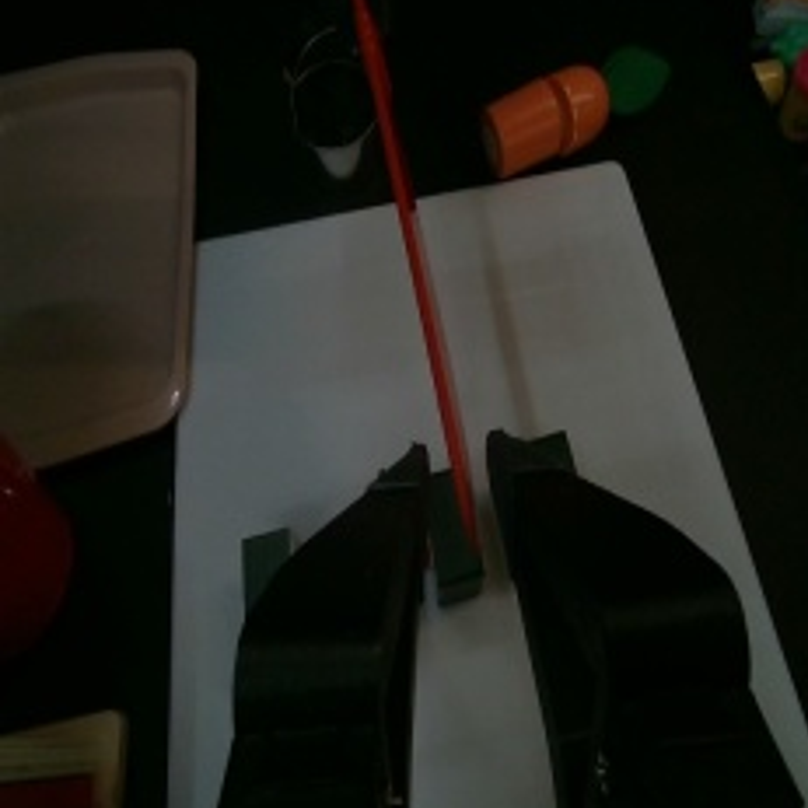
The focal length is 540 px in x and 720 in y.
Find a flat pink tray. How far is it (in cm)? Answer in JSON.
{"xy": [82, 257], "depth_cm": 30.1}
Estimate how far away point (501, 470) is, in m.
0.125
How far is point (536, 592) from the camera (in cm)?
11.4
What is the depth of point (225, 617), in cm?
23.6
